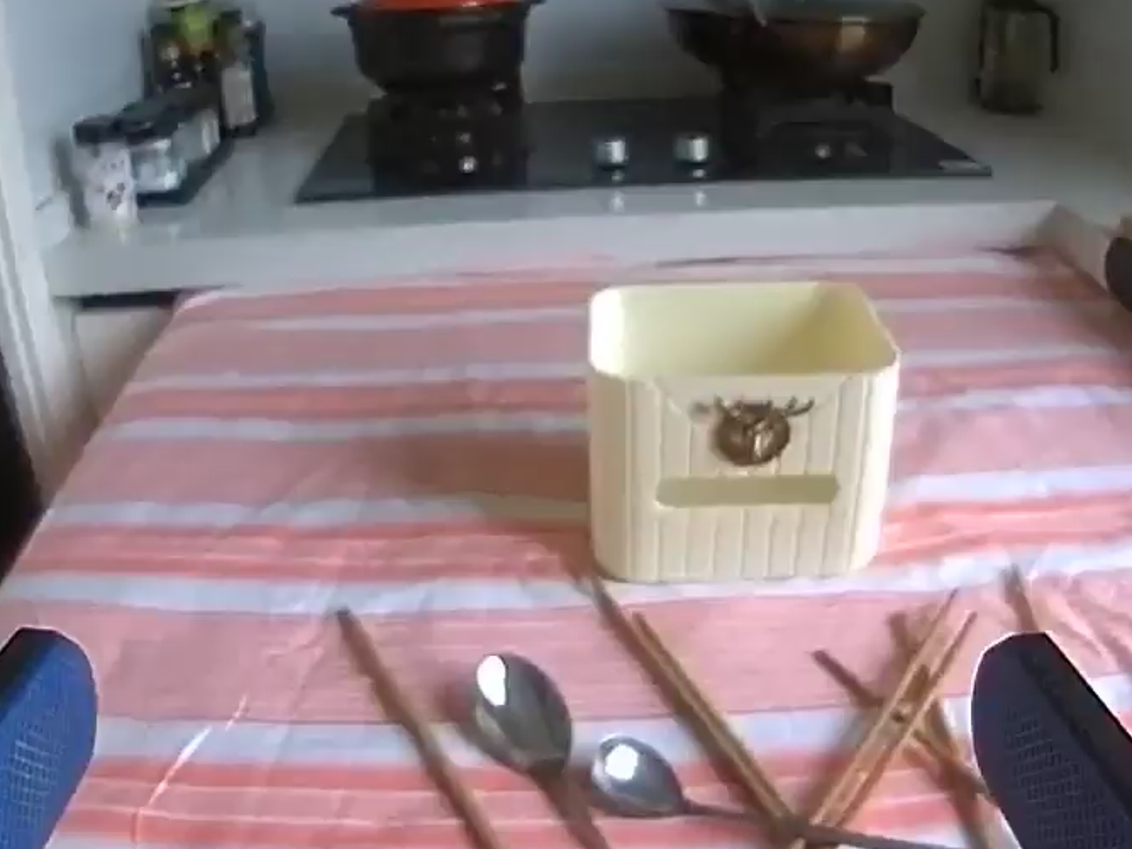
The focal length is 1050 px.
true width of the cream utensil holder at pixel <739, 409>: 16 centimetres
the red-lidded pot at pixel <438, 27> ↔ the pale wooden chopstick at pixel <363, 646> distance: 80 centimetres
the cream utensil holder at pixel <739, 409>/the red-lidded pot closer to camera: the cream utensil holder
